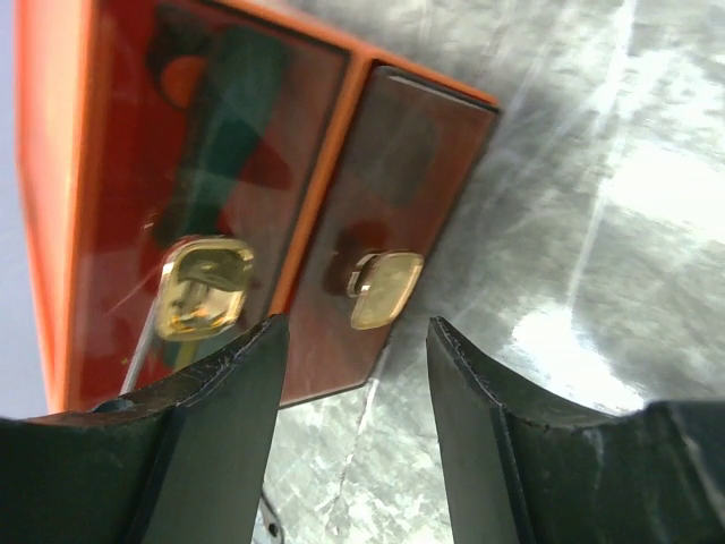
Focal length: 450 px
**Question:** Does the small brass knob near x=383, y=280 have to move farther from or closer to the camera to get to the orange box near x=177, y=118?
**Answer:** closer

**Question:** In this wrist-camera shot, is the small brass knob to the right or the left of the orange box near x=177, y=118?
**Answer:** right

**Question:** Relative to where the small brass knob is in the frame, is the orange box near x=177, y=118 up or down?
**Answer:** up

